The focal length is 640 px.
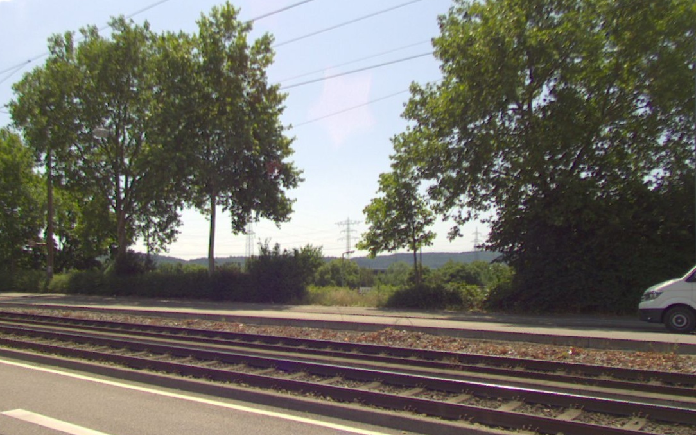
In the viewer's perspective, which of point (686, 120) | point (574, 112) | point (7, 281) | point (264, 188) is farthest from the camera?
point (7, 281)

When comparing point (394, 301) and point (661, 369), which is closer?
point (661, 369)

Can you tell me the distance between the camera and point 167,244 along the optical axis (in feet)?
134

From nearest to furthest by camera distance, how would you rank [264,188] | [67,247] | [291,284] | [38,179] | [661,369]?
[661,369] → [291,284] → [264,188] → [38,179] → [67,247]

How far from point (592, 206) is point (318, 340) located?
1423 cm

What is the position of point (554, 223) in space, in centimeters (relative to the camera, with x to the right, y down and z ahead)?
(752, 26, 2472)

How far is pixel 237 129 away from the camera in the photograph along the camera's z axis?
3487 centimetres

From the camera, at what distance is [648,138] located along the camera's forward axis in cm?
2690

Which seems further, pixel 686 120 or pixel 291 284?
pixel 291 284

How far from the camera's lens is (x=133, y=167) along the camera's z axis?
1514 inches

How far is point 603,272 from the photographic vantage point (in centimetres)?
2519

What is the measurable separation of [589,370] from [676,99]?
58.0 feet

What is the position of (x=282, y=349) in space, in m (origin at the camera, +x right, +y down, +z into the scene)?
(-1.28, 2.51, 12.29)

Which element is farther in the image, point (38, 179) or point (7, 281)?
point (38, 179)

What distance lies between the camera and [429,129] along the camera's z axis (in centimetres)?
2812

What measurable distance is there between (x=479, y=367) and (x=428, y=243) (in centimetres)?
2067

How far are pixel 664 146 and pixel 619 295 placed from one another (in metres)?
6.09

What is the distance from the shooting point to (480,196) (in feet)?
92.2

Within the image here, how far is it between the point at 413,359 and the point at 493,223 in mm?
16083

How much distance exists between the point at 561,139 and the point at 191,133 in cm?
1966

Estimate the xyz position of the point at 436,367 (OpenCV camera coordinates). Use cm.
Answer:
(139, 235, 1037)

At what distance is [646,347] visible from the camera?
38.6 feet

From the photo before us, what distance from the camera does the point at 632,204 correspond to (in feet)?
87.8
